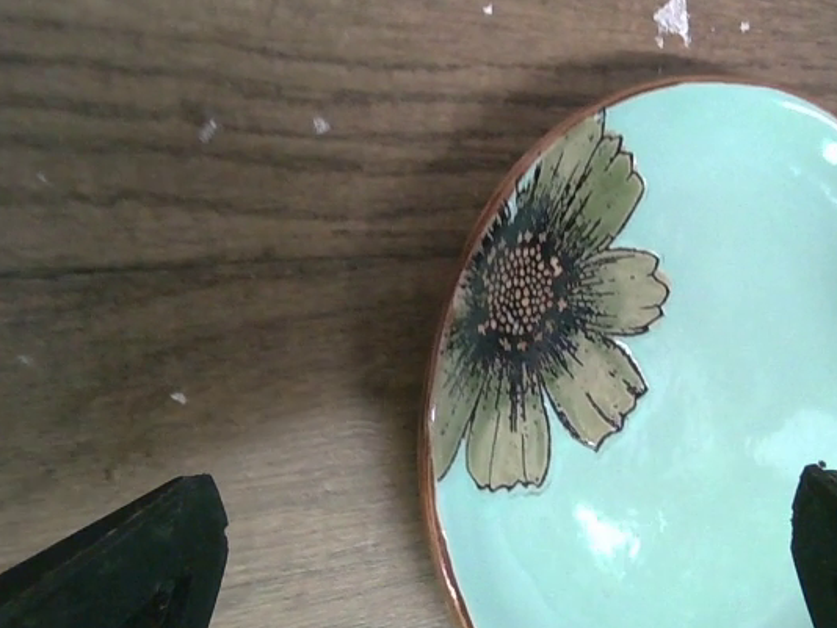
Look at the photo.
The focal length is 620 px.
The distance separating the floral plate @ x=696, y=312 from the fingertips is twelve centimetres.
